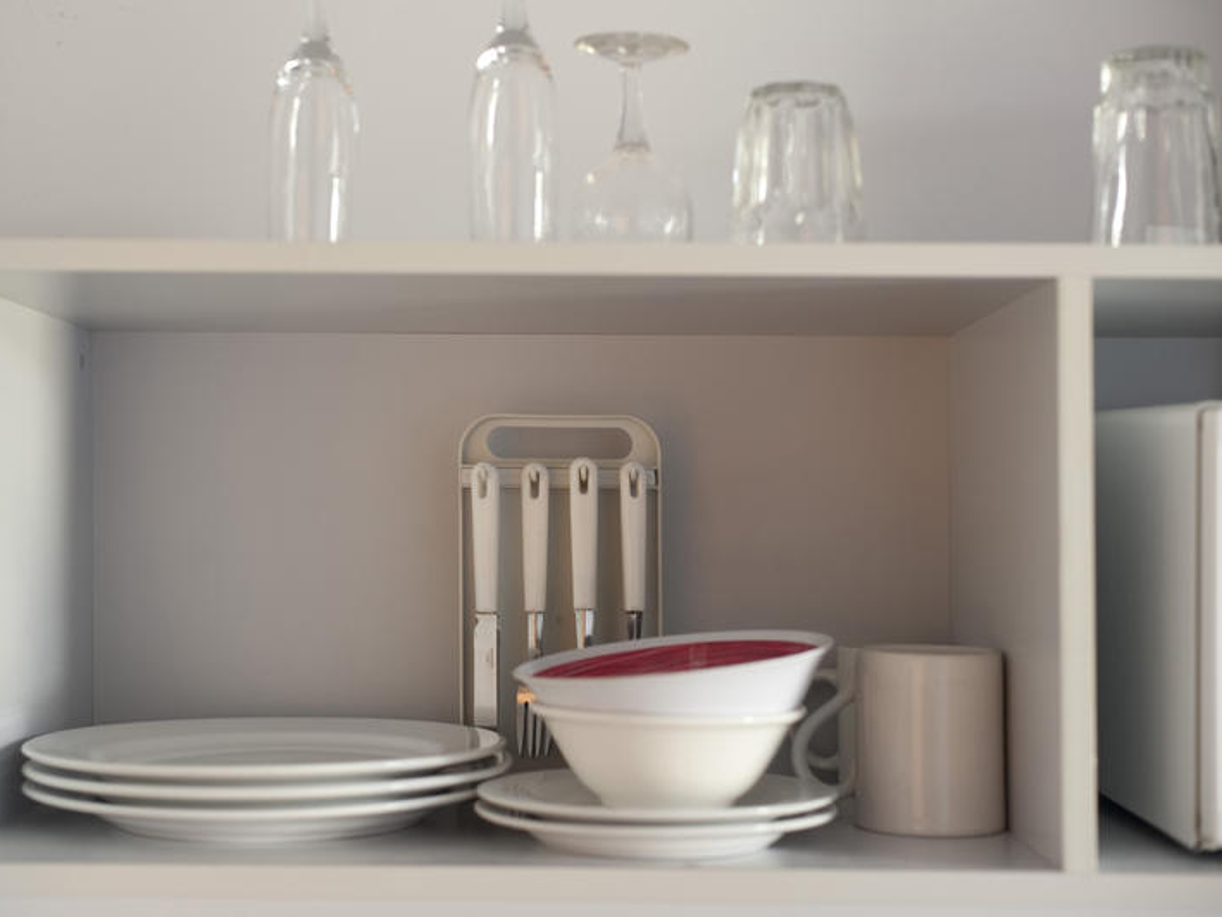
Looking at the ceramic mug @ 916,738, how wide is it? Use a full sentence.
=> The ceramic mug @ 916,738 has a width of 0.12 m.
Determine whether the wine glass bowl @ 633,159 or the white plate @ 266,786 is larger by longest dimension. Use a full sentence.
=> When the wine glass bowl @ 633,159 is compared to the white plate @ 266,786, the one with the greater longest dimension is the white plate.
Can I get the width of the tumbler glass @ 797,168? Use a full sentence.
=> Edge to edge, the tumbler glass @ 797,168 spans 0.07 m.
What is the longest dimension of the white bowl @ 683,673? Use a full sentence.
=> The overall length of the white bowl @ 683,673 works out to 0.16 m.
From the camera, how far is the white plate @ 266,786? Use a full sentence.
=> The depth of the white plate @ 266,786 is 1.22 m.
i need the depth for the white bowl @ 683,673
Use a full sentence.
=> Looking through the camera, the white bowl @ 683,673 is about 1.20 m away.
